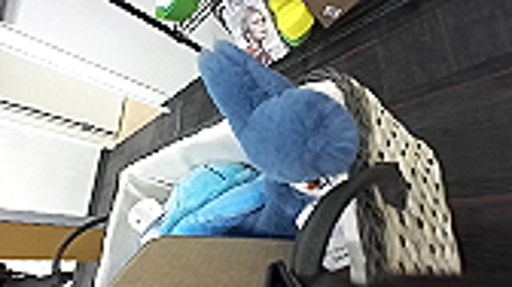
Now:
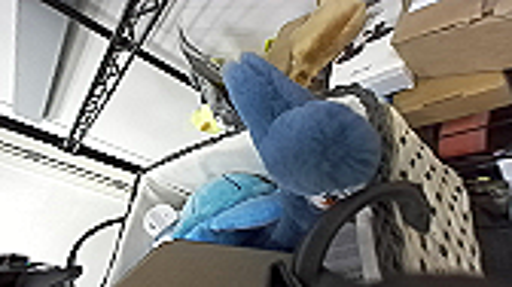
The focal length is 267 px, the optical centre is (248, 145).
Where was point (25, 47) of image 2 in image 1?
out of view
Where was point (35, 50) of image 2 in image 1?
out of view
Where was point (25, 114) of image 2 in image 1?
out of view
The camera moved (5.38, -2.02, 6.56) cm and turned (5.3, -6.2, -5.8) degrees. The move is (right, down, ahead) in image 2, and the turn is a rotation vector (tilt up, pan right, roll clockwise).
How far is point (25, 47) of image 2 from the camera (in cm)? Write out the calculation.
Match in image 1: out of view, so can't triangulate
Depth by eye ~ 82.4 cm
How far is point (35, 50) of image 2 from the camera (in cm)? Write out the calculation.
Match in image 1: out of view, so can't triangulate
Depth by eye ~ 82.7 cm
